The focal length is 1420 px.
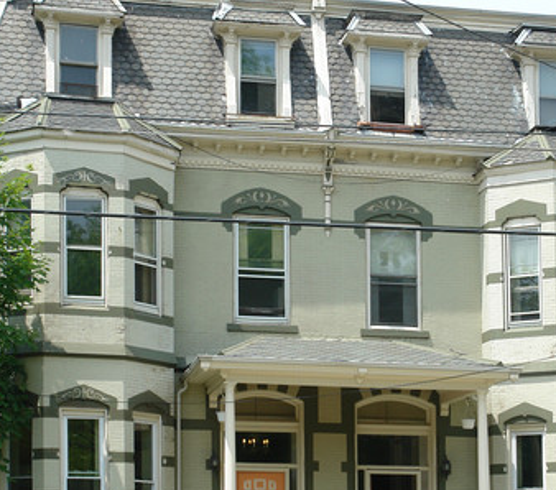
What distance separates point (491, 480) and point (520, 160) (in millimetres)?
5887

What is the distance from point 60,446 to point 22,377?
1336 mm

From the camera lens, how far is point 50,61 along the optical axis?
1016 inches

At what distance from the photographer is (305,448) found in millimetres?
25552

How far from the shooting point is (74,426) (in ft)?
78.1

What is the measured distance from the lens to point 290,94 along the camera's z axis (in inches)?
1052

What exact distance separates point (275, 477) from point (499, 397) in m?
4.32

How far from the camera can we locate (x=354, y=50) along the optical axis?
2738 cm

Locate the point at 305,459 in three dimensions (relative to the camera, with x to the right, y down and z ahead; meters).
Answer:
(0.49, 3.86, 25.50)

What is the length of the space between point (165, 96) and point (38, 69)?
2336 mm

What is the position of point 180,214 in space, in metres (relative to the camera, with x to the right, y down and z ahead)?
(-1.79, -0.55, 26.16)

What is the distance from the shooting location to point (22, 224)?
77.3 ft

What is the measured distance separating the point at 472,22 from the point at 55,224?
9.91 metres

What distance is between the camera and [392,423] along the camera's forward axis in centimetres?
2620

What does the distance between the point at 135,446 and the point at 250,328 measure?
310 centimetres

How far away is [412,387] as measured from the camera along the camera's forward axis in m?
24.3

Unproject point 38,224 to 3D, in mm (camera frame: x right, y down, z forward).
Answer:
(-4054, -345, 24233)

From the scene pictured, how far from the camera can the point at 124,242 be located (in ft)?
79.9
